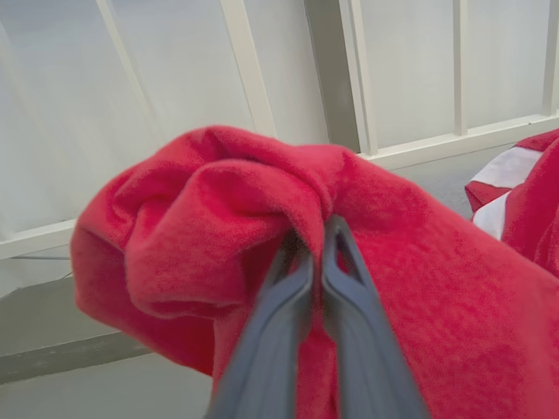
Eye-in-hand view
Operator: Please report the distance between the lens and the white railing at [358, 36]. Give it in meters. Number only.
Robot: 0.637
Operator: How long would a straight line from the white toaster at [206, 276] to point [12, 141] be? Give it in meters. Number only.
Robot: No white toaster in view
